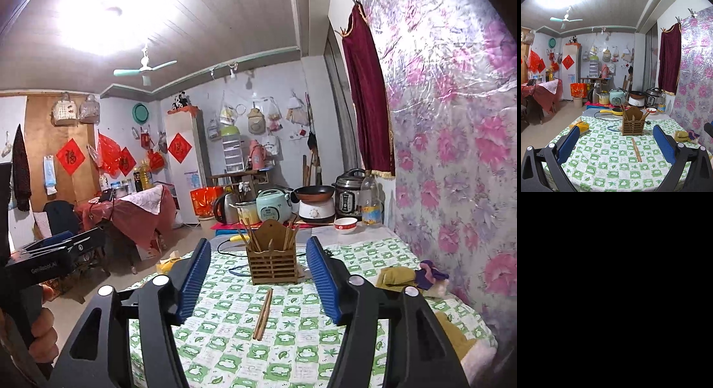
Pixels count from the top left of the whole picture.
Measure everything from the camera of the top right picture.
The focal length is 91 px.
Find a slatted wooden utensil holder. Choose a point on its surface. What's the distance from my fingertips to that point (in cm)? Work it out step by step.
Where the fingertips would meet: at (616, 124), depth ≈ 13.1 cm
Slatted wooden utensil holder: at (633, 122), depth ≈ 57.1 cm
Ahead = object depth - fingertip depth = 57.1 - 13.1 = 44.0 cm
Right of the fingertips ≈ 11.0 cm
Down from the fingertips ≈ 10.4 cm
Straight-line distance = √(ahead² + right² + down²) = √(44.0² + 11.0² + 10.4²) = 46.5 cm
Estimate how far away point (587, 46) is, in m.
2.385
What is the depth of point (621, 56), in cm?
249.0
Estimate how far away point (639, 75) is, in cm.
248.6
